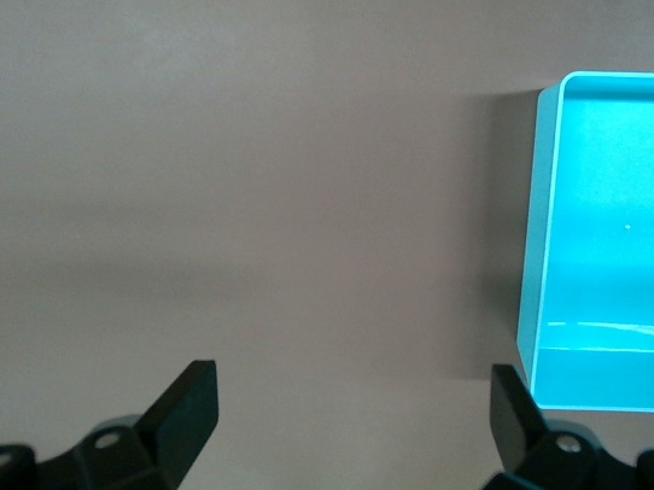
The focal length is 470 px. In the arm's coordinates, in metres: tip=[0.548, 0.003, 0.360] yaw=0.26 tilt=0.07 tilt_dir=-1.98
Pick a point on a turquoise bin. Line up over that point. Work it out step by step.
Turquoise bin: at (546, 225)
Where the gripper would land: (391, 199)
Error right in the picture ≈ 0.140 m
Error up in the picture ≈ -0.006 m
Picture right, in the arm's axes = (cos(yaw), sin(yaw)) = (cos(0.26), sin(0.26)) = (0.966, 0.257)
Picture up, in the arm's axes = (-sin(yaw), cos(yaw)) = (-0.257, 0.966)
Move = error right × picture right + error up × picture up = 0.140 × (0.966, 0.257) + (-0.006) × (-0.257, 0.966) = (0.137, 0.030) m
Goal = tip + move = (0.548, 0.003) + (0.137, 0.030) = (0.685, 0.033) m
Length of the move = √(0.137² + 0.030²) = 0.140 m
Lined up already (within 0.02 m)? 0.140 ≥ 0.02, so no
